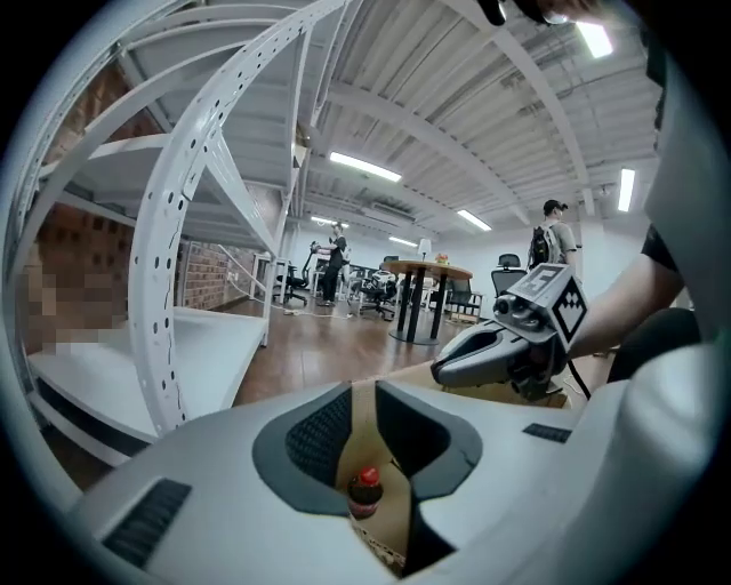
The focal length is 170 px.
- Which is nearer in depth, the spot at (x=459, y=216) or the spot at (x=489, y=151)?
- The spot at (x=489, y=151).
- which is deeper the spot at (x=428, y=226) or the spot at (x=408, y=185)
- The spot at (x=428, y=226).
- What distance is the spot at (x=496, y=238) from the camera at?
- Approximately 4.13 m.
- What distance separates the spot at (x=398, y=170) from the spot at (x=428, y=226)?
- Approximately 2.53 m.
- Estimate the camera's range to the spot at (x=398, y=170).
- Approximately 3.12 m.
